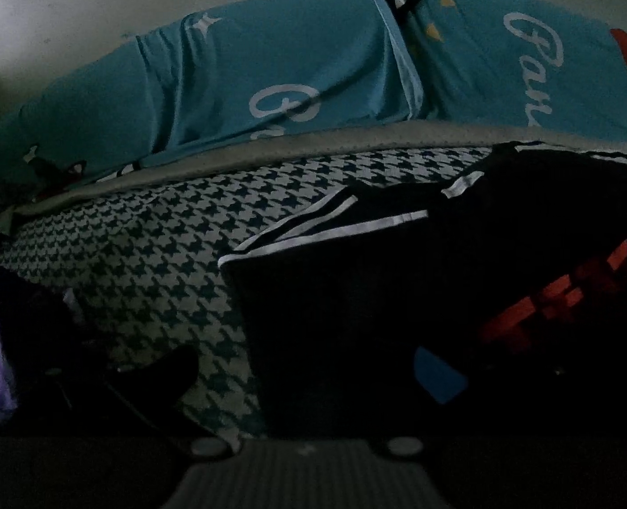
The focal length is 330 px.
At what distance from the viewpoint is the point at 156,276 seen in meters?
0.241

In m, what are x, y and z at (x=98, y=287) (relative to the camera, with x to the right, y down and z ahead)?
(-0.185, 0.027, 0.243)

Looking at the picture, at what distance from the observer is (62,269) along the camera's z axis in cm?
27.0

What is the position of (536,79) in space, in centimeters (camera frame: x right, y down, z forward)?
(24.8, -19.7, 26.9)

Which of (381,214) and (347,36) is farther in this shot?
(347,36)

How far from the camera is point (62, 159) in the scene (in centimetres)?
36.4

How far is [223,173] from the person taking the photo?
33.3 cm

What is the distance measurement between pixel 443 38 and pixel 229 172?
0.874 ft

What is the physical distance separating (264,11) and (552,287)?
357mm

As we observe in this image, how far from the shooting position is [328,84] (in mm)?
307

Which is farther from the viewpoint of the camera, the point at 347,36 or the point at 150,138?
the point at 150,138

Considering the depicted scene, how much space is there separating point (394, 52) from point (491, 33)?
0.375ft

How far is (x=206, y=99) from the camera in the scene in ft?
1.070

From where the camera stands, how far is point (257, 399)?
16.6cm

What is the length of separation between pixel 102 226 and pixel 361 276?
282 millimetres

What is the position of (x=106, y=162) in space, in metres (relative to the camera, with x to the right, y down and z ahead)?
(-0.272, -0.125, 0.367)

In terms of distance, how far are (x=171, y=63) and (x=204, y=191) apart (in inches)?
6.38

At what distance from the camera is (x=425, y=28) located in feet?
0.867

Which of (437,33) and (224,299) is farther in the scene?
(437,33)

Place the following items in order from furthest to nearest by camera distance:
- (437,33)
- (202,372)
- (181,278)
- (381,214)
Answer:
(437,33)
(181,278)
(381,214)
(202,372)

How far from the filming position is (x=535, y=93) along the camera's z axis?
0.910 feet

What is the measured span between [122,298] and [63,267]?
0.116 metres

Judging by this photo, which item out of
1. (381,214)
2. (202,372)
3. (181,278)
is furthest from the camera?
(181,278)
